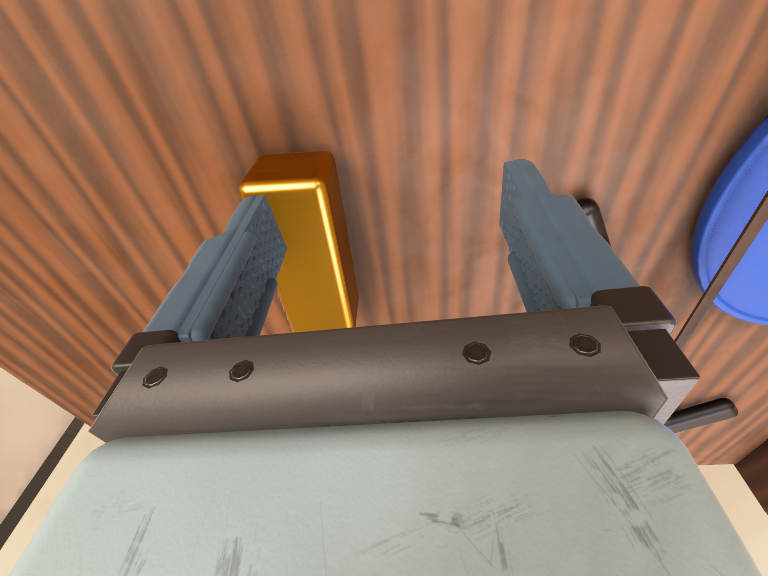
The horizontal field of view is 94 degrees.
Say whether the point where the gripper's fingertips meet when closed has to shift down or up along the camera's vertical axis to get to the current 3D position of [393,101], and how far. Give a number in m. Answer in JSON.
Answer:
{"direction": "up", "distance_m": 0.072}

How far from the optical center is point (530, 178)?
12.1 cm

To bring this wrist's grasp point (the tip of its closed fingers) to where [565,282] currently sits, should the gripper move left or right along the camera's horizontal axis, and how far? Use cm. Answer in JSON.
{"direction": "right", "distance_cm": 4.3}

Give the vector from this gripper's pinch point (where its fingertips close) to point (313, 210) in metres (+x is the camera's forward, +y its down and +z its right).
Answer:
(0.050, -0.010, -0.040)

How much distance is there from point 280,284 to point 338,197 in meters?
0.069

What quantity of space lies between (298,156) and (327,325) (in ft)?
0.392

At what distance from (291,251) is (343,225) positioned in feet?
0.134

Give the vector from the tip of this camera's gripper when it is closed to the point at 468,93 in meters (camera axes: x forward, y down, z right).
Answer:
(0.049, -0.075, 0.047)

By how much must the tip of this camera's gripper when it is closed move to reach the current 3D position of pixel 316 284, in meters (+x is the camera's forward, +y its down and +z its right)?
(0.088, 0.031, -0.045)

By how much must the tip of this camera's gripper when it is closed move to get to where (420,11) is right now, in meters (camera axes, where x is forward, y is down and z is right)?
(0.024, -0.102, 0.017)

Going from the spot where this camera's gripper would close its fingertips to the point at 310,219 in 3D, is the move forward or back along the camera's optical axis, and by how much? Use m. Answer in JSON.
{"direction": "forward", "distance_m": 0.054}

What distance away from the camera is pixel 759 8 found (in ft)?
0.560

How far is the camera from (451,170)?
0.229m

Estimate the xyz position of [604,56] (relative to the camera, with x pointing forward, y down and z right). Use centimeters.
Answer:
(18.5, -12.0, 11.4)

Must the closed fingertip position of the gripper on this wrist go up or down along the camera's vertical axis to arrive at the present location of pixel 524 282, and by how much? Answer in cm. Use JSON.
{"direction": "down", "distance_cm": 3.1}

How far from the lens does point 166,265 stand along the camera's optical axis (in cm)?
28.9

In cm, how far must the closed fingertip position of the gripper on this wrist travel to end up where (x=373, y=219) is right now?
10.7

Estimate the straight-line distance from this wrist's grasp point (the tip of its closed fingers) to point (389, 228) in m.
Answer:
0.111

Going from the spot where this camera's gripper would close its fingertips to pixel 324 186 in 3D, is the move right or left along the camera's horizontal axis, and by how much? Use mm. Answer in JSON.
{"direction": "left", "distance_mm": 33}

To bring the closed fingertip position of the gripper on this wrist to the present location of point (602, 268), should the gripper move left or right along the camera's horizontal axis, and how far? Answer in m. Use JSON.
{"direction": "right", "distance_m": 0.052}
